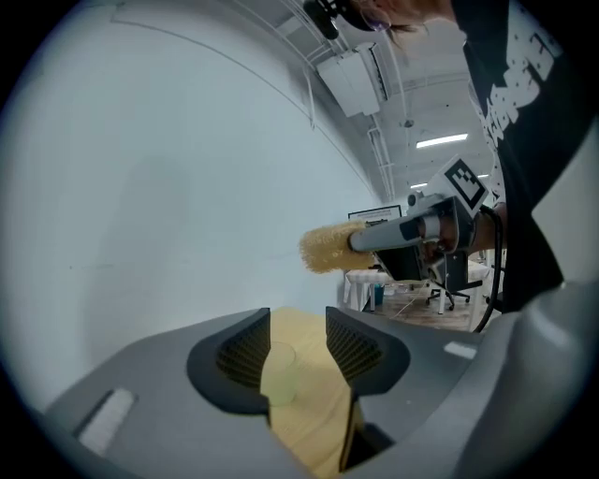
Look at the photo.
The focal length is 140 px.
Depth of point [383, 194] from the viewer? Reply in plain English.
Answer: 456.9 cm.
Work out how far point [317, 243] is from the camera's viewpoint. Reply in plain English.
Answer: Estimated at 17.1 cm.
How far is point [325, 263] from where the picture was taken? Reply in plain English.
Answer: That's 17.1 cm.
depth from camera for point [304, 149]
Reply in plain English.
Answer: 93.1 cm.
